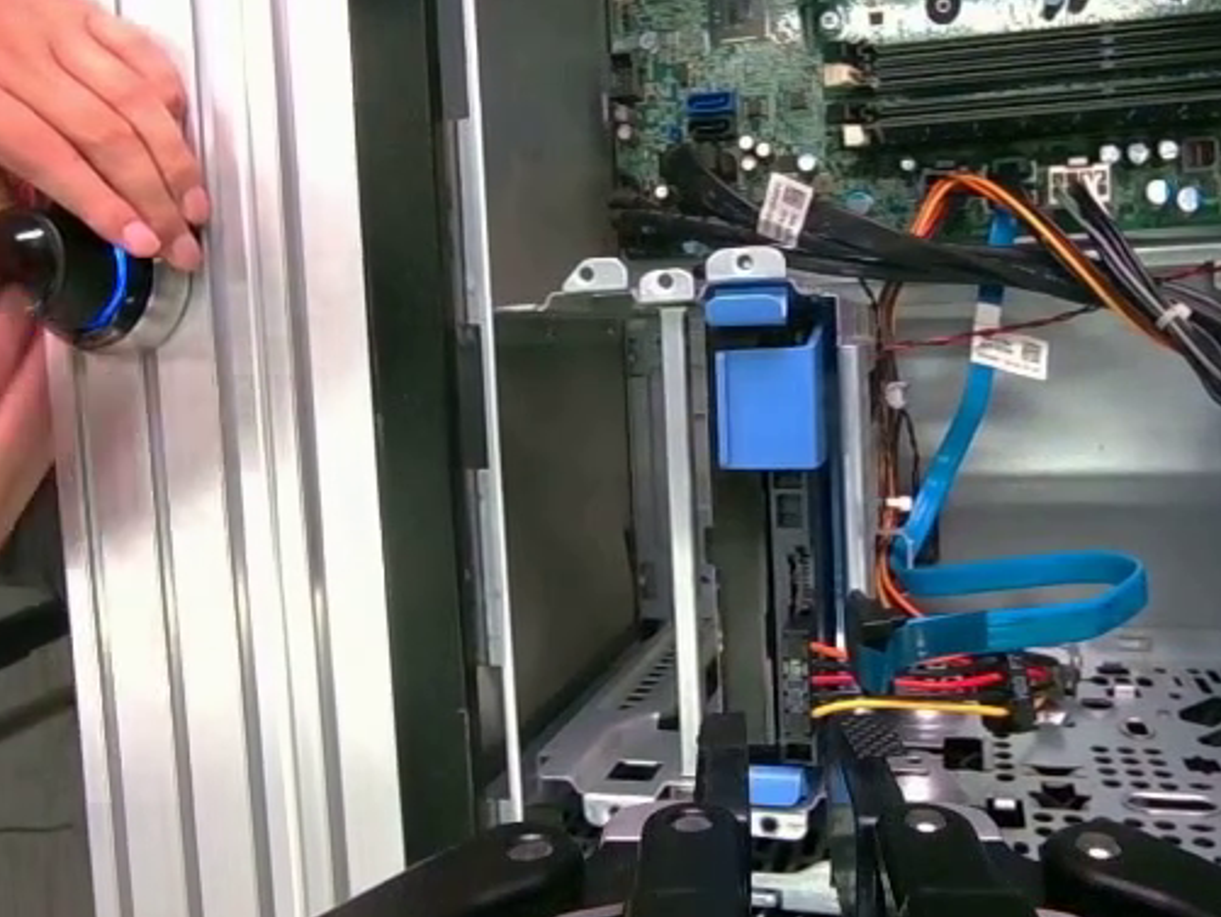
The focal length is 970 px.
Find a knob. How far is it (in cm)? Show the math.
Location: (98, 295)
Opposite edges: (51, 330), (99, 237)
Size in the image = sqrt((99 - 51)^2 + (330 - 237)^2) = 105 px
Actual size: about 4.3 cm
Depth = focal length * actual size / size in the image = 970 * 4.3 / 105 = 39.7 cm
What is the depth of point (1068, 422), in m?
0.347
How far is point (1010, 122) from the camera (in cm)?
30.7
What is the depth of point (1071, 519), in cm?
34.9
